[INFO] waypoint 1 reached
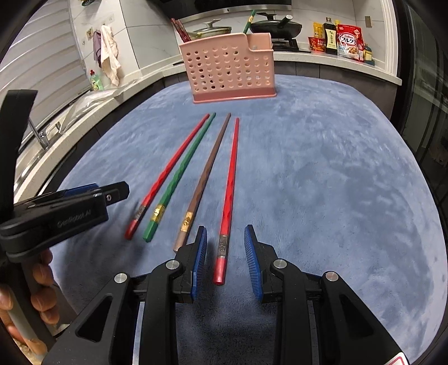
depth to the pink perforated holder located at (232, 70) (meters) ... 0.287
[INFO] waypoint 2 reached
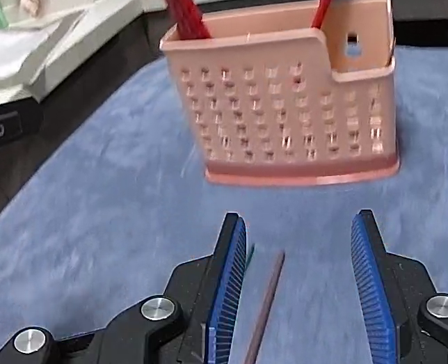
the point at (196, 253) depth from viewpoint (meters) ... 0.364
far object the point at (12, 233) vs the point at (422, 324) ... point at (12, 233)
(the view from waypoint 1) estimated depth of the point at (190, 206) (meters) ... 0.162
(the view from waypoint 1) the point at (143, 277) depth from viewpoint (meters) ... 0.072
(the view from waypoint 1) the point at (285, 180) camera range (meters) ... 0.170
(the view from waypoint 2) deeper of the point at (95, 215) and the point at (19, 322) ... point at (95, 215)
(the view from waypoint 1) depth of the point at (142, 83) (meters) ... 0.616
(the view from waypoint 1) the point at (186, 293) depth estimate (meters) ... 0.064
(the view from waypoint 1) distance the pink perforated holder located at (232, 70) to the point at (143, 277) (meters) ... 0.357
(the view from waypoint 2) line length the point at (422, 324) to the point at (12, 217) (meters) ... 0.493
